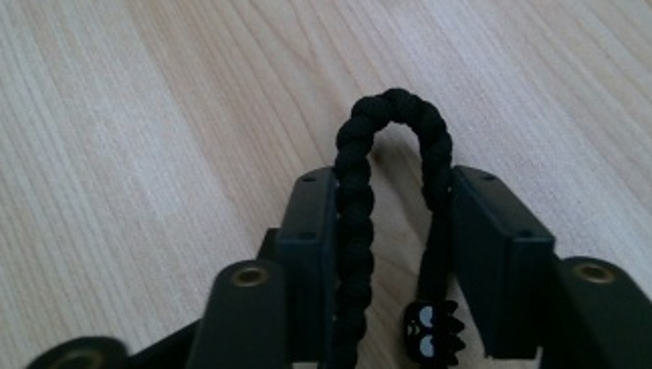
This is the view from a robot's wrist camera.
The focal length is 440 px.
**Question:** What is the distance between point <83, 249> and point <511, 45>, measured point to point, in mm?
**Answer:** about 129mm

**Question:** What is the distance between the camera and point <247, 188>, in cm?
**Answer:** about 11.8cm

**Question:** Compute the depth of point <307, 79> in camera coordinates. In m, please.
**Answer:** about 0.124m

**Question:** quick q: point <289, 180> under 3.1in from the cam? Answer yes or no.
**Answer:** no

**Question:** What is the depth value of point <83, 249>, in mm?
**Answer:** about 117mm

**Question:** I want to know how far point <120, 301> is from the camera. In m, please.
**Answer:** about 0.113m

